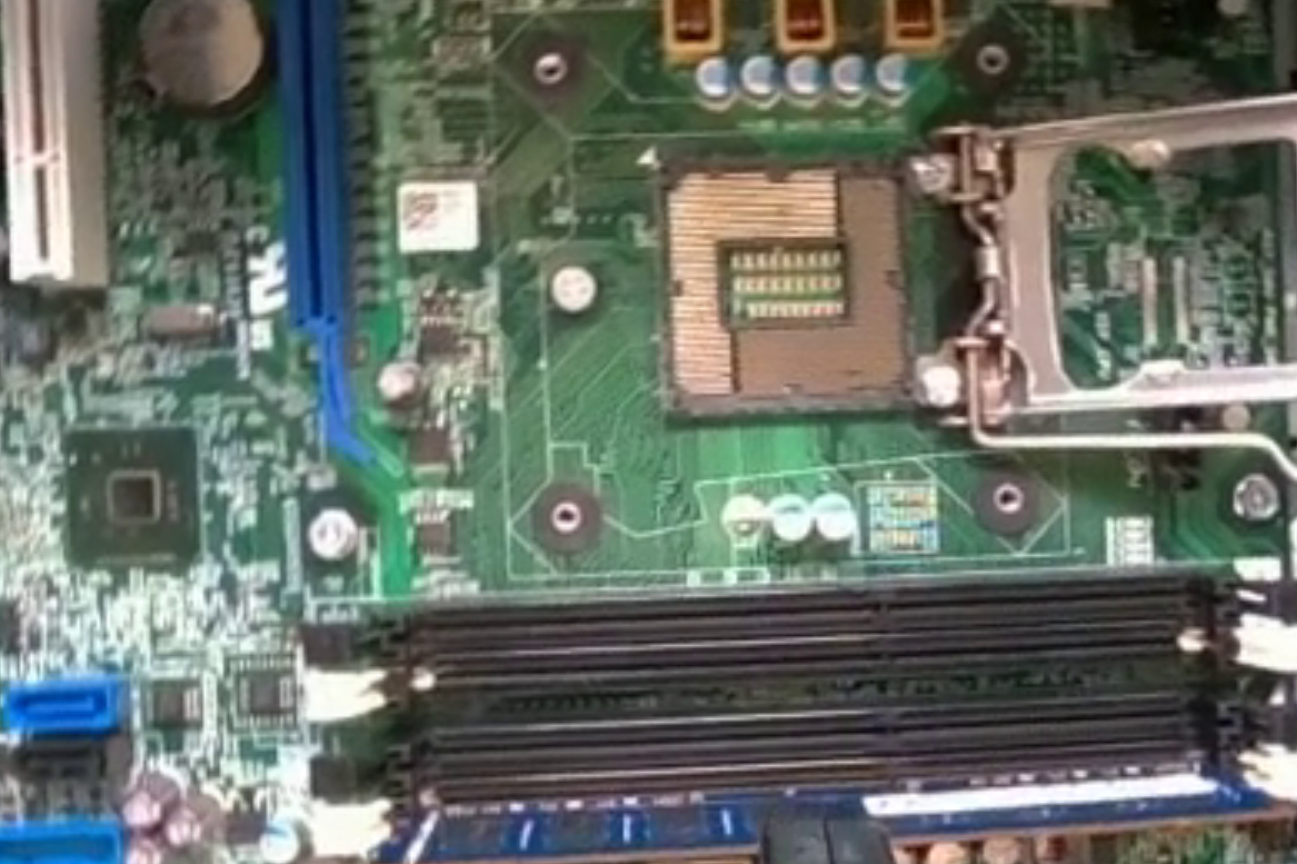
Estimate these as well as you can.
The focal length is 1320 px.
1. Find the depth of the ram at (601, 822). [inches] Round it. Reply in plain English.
Measured from the camera, the ram at (601, 822) is 8 inches away.
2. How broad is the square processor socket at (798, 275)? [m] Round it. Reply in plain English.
The true width of the square processor socket at (798, 275) is 0.04 metres.
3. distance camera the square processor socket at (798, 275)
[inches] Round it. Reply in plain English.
The square processor socket at (798, 275) lies at roughly 9 inches from the camera.
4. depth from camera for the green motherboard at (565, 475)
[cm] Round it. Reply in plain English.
The green motherboard at (565, 475) is at a depth of 22 centimetres.
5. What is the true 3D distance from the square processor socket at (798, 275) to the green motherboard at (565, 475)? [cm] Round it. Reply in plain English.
The distance of the square processor socket at (798, 275) from the green motherboard at (565, 475) is about 5 centimetres.
